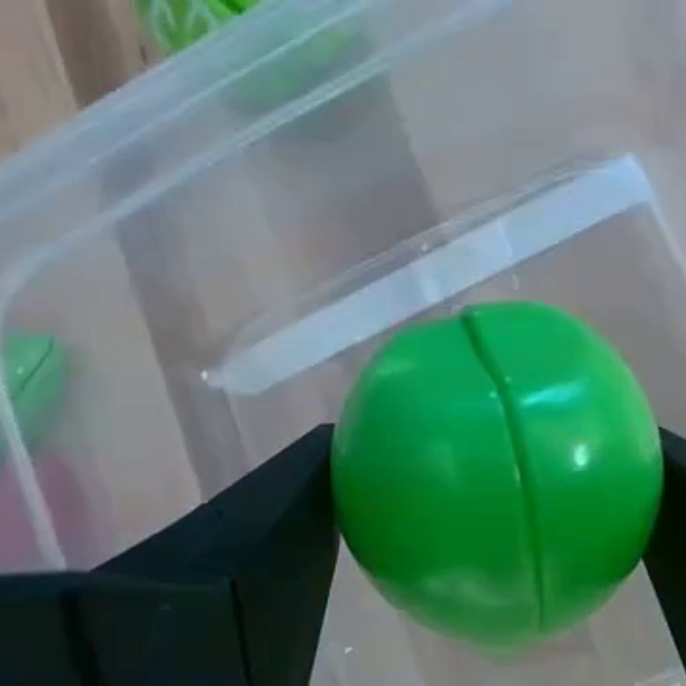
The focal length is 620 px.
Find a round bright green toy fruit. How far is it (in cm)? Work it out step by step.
Pixel: (498, 467)
Endpoints: (423, 324), (573, 624)
Size in the image = sqrt((573 - 423)**2 + (624 - 324)**2) = 335 px
Actual size ~ 4.5 cm
Depth = focal length * actual size / size in the image = 620 * 4.5 / 335 = 8.3 cm
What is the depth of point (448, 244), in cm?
15.3
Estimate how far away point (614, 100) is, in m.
0.146
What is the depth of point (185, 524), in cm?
6.9
